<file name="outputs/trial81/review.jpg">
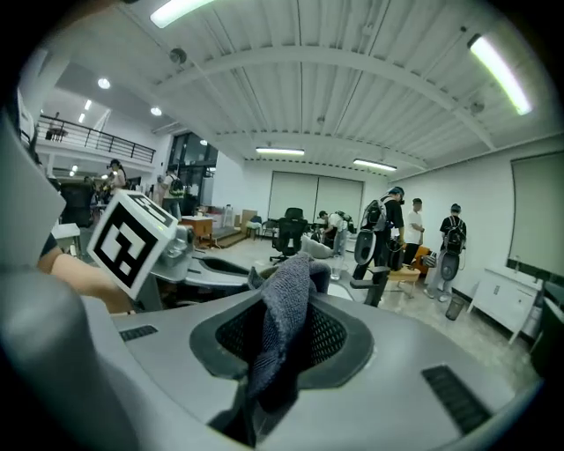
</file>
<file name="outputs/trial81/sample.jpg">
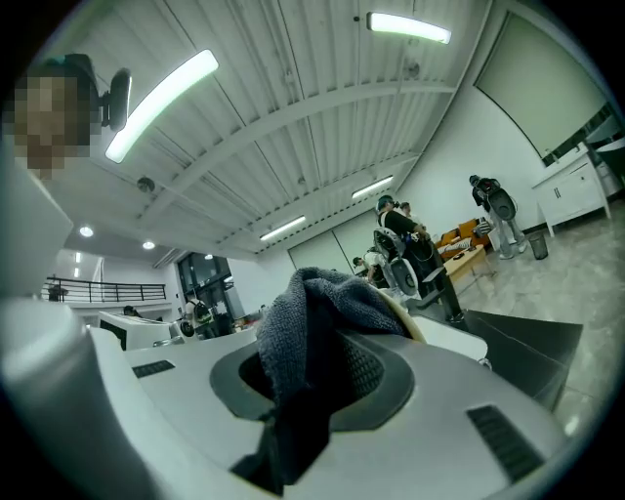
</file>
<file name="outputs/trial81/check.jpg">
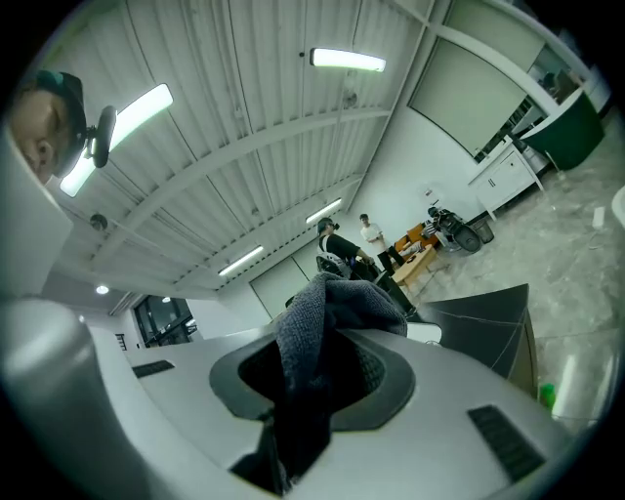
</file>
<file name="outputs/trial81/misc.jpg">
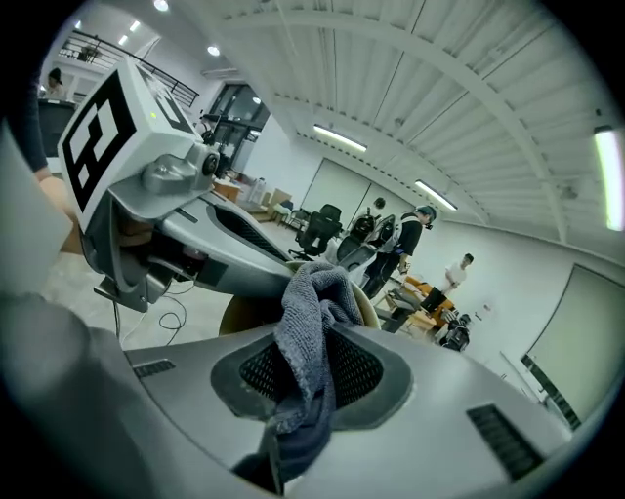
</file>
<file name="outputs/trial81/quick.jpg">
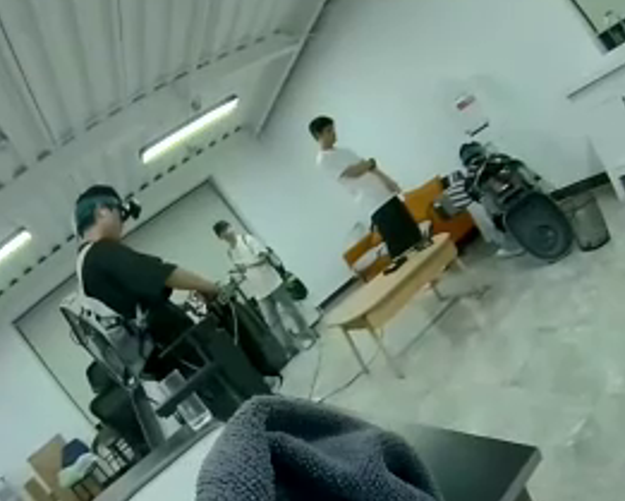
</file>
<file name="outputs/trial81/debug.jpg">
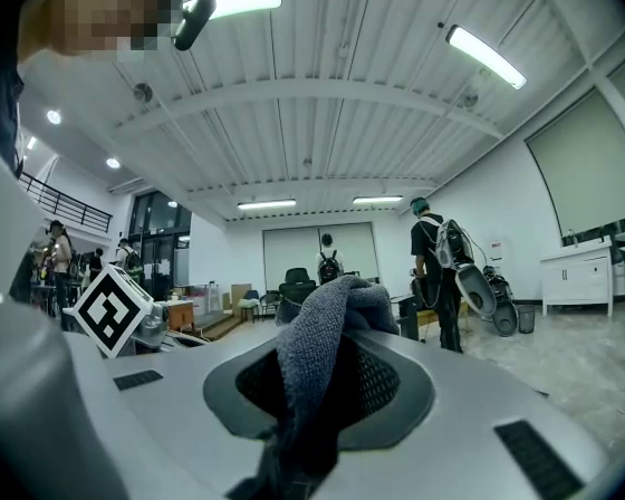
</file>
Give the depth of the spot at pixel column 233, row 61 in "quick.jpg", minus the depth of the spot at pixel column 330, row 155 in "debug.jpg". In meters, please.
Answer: 1.08
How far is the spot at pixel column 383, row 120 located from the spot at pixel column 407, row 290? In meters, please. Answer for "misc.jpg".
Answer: 3.94
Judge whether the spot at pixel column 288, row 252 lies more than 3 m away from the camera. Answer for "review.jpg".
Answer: No
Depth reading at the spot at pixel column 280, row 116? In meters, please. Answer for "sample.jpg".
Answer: 1.27
